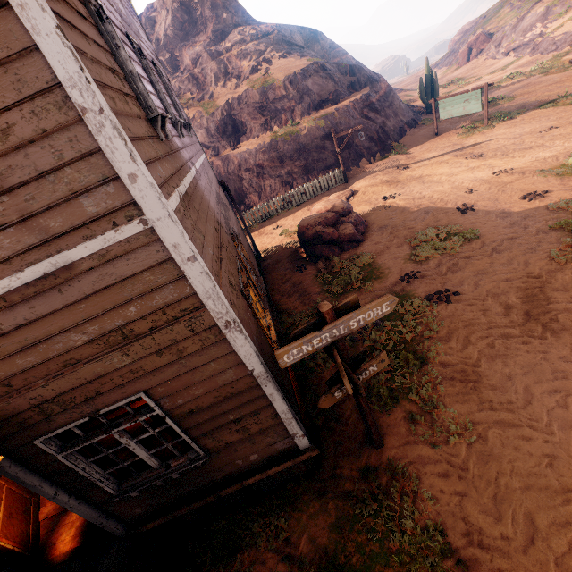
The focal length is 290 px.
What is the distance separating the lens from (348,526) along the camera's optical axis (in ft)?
14.0

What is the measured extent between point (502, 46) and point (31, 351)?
51.1 meters

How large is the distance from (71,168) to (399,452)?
579 centimetres

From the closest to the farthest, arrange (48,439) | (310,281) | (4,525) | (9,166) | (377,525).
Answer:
(9,166) → (48,439) → (377,525) → (4,525) → (310,281)

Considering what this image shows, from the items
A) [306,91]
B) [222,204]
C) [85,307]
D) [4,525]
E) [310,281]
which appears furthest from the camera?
[306,91]

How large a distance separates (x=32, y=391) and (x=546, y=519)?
635cm

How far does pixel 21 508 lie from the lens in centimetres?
507

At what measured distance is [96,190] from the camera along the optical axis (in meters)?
2.32

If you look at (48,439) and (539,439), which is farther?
(539,439)

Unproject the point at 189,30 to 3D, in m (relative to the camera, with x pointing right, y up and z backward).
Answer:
(-11.50, 30.53, -34.22)

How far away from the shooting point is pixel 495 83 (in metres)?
25.4

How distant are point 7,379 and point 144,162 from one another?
2.64m

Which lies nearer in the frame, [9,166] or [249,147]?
[9,166]

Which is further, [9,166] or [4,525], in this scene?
[4,525]

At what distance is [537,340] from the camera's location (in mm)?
5547

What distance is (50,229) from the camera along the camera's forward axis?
2.37m

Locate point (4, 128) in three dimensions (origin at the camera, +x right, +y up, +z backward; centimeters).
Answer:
(-199, 112, -203)

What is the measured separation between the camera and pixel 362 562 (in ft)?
12.9

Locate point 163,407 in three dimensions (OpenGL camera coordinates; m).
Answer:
(-1.52, -1.50, -3.53)

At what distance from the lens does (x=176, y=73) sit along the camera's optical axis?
106ft

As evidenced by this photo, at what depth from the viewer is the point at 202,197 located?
15.9 ft

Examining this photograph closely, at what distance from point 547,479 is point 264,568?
4.26 metres

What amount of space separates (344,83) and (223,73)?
12360mm
